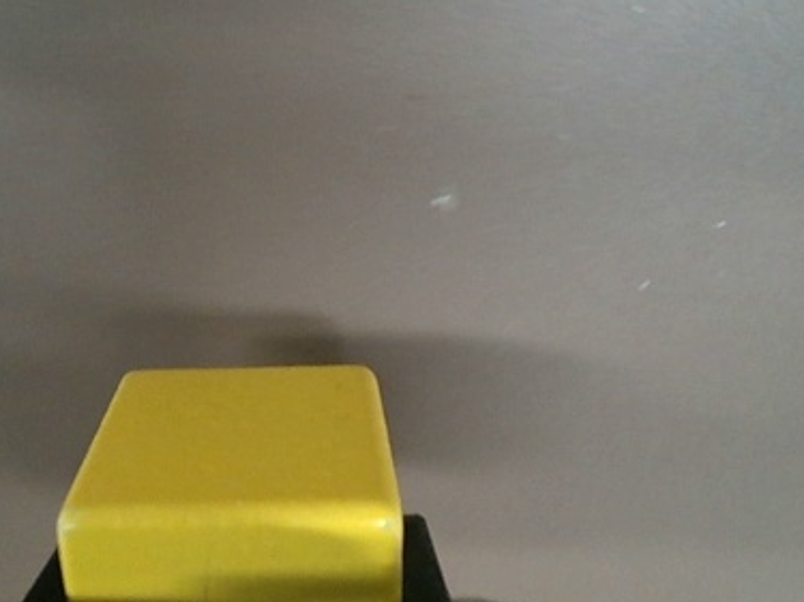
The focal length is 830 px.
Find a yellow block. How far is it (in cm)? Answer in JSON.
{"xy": [234, 515], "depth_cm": 11.8}
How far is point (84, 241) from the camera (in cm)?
18.6
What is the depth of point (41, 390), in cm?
20.2
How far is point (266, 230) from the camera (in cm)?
18.2
